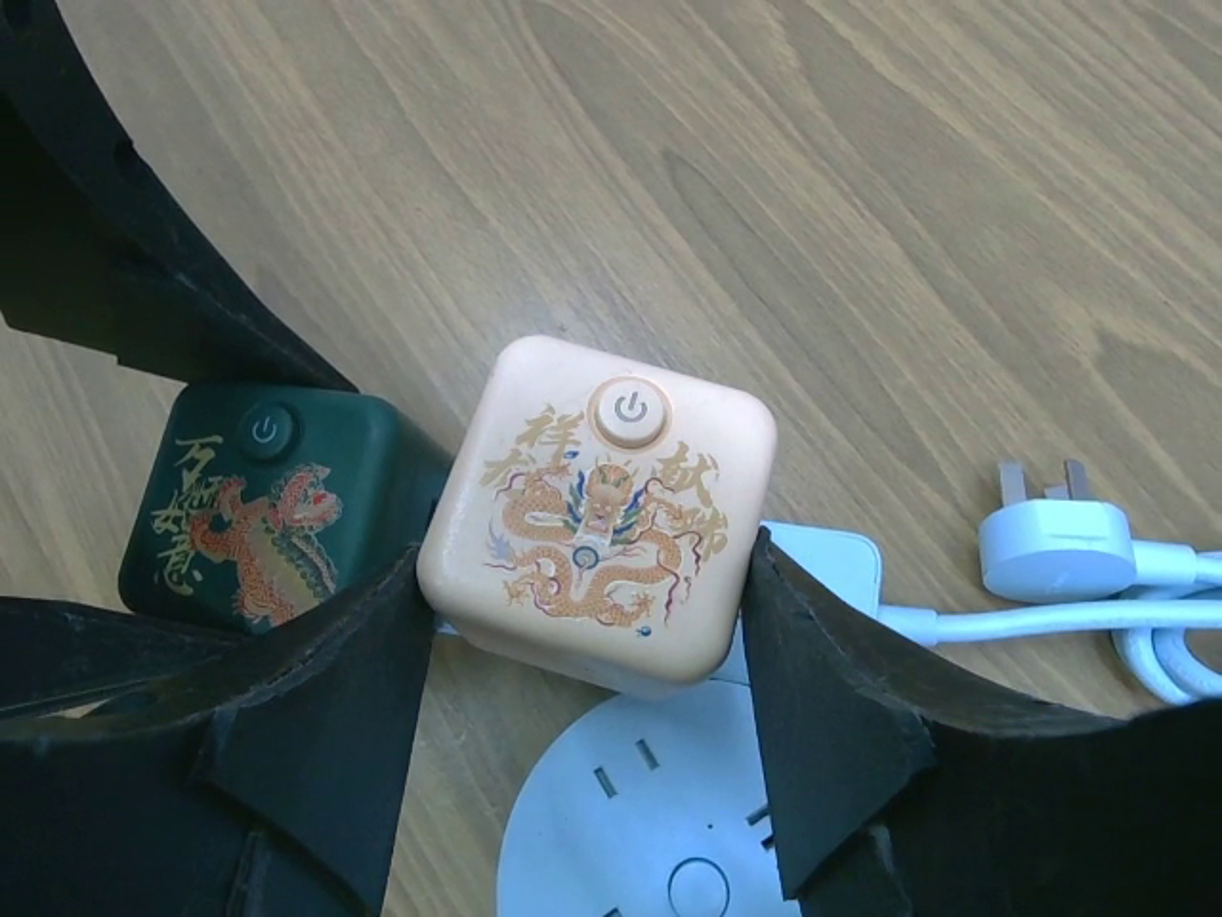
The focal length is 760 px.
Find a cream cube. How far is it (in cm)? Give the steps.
Position in the image: (600, 505)
Endpoints: (450, 474), (747, 561)
Span in pixels = sqrt((747 - 450)^2 + (561 - 474)^2) = 309 px
Real span ≈ 5.5 cm
Distance from the camera = focal length * real span / span in pixels = 760 * 5.5 / 309 = 13.5 cm
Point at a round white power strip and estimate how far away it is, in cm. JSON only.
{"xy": [659, 831], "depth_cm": 18.6}
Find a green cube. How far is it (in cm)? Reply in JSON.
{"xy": [247, 505], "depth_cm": 16.2}
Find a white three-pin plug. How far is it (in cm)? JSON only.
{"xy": [1053, 545], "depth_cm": 19.1}
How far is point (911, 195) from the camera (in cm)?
25.6
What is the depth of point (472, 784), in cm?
22.4
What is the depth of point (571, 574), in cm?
12.9
